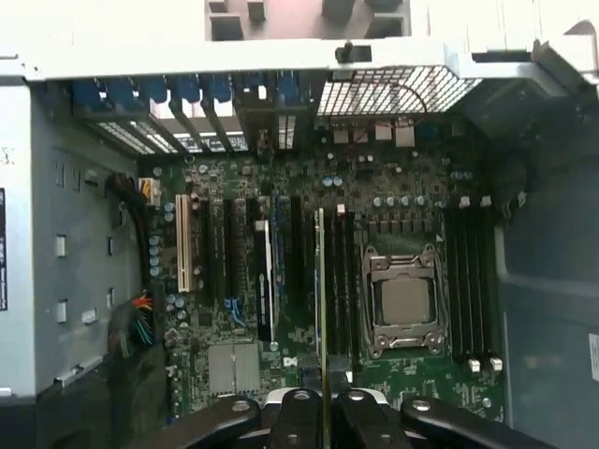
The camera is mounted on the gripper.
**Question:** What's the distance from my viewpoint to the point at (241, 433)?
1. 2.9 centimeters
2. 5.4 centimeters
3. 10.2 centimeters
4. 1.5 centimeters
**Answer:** 3. 10.2 centimeters

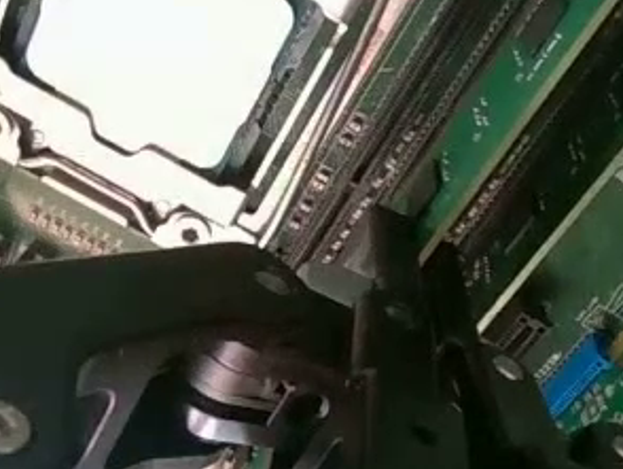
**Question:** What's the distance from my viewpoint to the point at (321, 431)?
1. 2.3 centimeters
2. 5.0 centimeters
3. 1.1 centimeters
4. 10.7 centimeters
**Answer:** 4. 10.7 centimeters

